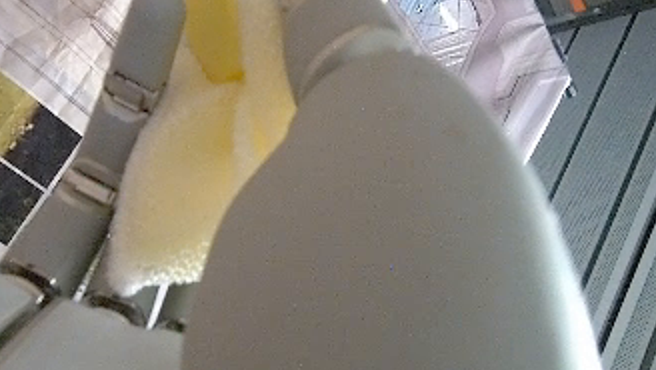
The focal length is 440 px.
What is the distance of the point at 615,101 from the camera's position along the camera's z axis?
1.87 meters

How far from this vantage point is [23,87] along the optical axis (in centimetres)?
44.7

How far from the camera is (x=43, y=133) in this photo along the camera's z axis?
46.1 cm

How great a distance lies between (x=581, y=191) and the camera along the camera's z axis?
5.616ft

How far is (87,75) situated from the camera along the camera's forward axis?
491 mm

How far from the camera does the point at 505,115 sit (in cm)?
94.9

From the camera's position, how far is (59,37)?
1.549 ft

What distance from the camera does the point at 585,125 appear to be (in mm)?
1871

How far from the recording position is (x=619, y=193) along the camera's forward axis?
1.65 m

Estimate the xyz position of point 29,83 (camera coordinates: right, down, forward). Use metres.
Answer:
(-0.336, -0.109, 0.451)
